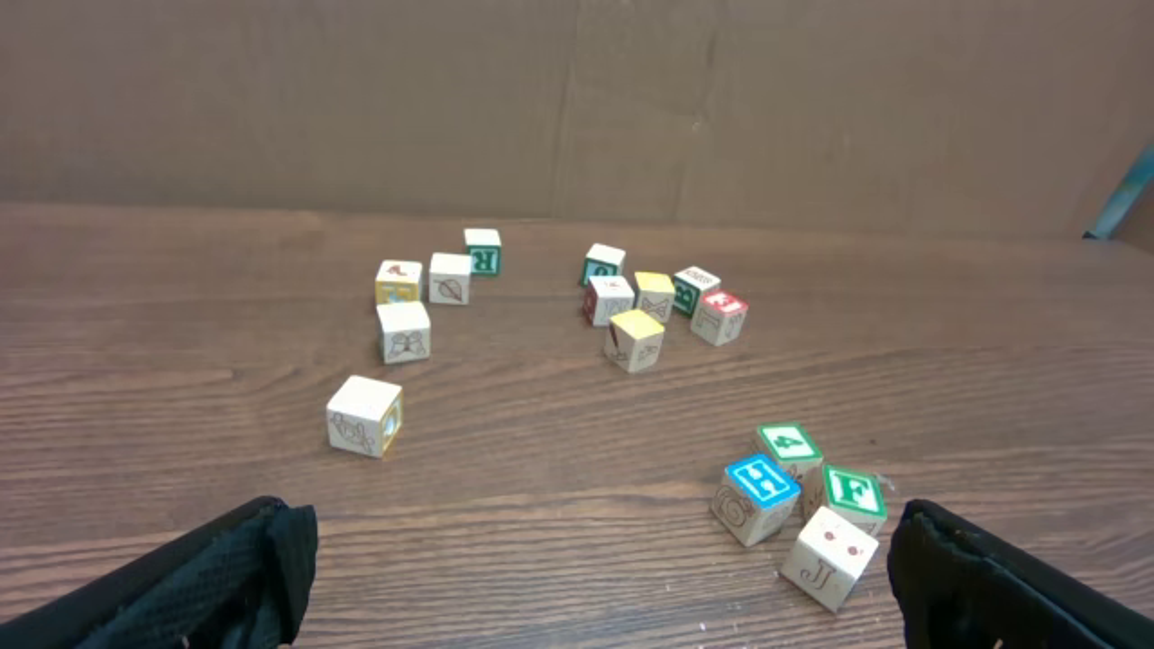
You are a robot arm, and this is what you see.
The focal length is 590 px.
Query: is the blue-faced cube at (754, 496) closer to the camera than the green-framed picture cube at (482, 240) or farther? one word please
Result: closer
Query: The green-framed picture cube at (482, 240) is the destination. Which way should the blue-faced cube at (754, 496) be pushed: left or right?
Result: left
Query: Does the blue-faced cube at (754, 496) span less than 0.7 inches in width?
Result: No
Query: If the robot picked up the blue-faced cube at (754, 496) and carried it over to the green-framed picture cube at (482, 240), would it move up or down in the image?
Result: up
